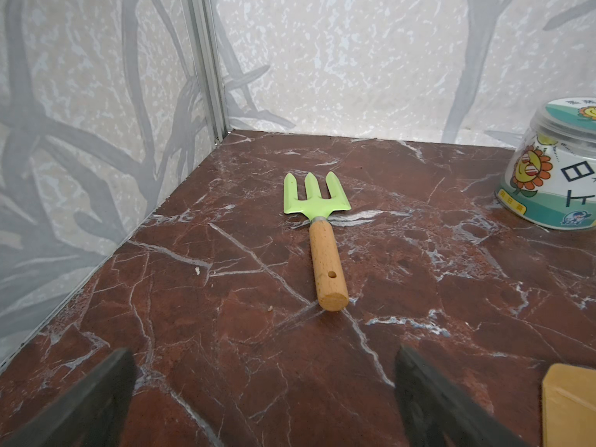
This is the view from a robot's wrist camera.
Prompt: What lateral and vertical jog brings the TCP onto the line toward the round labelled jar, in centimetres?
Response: right by 25.5; up by 1.8

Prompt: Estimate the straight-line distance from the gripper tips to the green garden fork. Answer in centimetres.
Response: 19.6

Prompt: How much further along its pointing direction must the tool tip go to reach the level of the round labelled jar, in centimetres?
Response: 14.3

